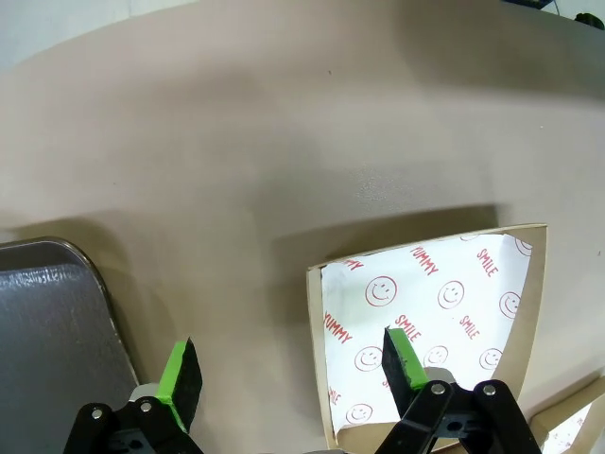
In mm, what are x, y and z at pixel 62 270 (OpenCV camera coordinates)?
(-130, 20, 160)

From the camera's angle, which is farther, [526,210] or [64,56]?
[526,210]

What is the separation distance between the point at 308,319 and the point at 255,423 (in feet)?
0.28

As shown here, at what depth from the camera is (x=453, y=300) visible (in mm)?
186

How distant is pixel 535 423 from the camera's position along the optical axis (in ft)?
0.74

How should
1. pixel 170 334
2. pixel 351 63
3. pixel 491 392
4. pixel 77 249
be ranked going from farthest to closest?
pixel 170 334, pixel 351 63, pixel 77 249, pixel 491 392

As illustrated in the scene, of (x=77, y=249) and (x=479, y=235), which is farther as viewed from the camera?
(x=479, y=235)

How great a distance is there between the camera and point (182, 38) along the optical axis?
0.472 feet

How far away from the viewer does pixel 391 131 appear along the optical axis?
16.5 cm

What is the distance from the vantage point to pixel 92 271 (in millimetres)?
135

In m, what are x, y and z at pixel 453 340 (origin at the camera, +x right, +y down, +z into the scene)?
(0.099, 0.067, 0.194)

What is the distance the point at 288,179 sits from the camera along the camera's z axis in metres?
0.17

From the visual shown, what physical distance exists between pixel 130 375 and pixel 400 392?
156 mm

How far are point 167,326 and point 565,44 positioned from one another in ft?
1.04

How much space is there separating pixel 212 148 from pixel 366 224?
86mm

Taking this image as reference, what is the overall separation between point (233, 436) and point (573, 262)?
276 mm

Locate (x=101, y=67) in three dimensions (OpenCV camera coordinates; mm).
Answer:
(-100, -86, 142)

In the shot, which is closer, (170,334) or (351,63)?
(351,63)

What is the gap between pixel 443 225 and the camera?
0.18m

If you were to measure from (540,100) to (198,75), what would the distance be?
203mm

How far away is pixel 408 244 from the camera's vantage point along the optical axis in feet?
0.53

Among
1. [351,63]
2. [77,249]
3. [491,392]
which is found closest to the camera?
[491,392]

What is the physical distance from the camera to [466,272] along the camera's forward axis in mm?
182
